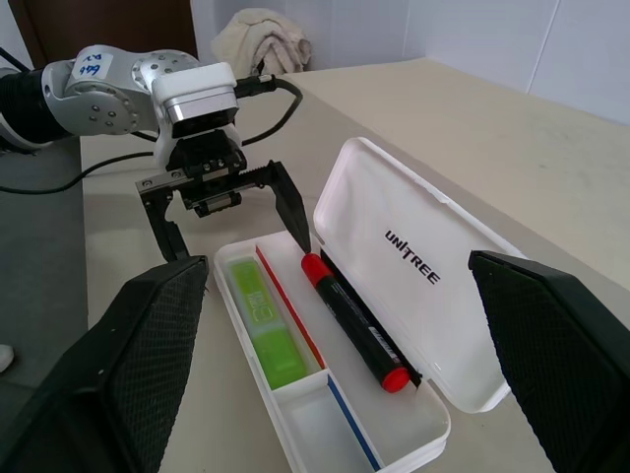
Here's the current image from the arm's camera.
[request] Checking: how far is the crumpled cream cloth at 263,44 from my camera right now in millimeters? Return JSON.
[reply] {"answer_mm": 1171}
[request] I need to know which is nearer the camera, the spot at 285,342 or the spot at 556,356. Return JSON.
[reply] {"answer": "spot at 556,356"}
[request] Which is closer to the camera if you compare the spot at 71,111 and the spot at 473,86? Return JSON.
[reply] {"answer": "spot at 71,111"}
[request] Determine the distance from the crumpled cream cloth at 263,44 to the spot at 285,342. (in millimeters) Return JSON.
[reply] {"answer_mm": 1134}
